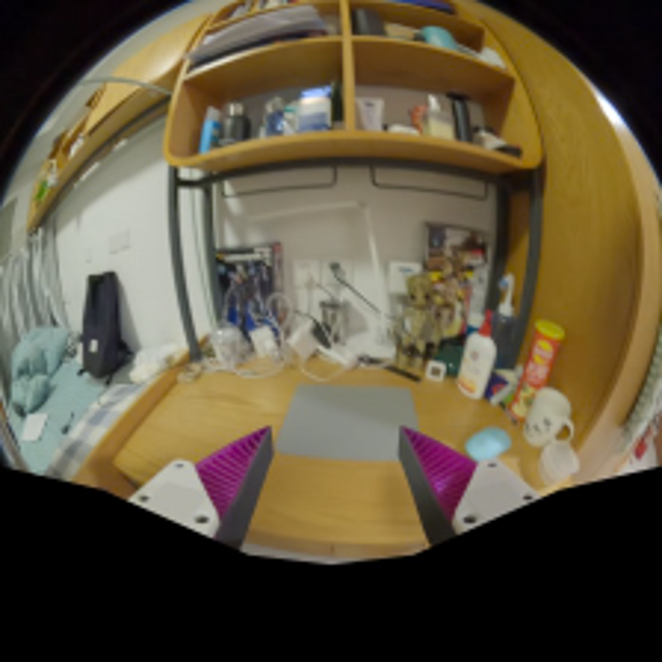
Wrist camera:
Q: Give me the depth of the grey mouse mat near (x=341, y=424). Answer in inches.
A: 18.9 in
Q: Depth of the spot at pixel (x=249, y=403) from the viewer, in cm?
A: 54.0 cm
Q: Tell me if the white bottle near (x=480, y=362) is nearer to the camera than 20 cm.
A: no
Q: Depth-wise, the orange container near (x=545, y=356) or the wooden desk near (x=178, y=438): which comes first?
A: the orange container
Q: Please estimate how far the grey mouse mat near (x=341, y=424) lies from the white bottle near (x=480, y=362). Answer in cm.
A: 31.8 cm
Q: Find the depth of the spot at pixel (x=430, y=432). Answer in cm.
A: 44.3 cm
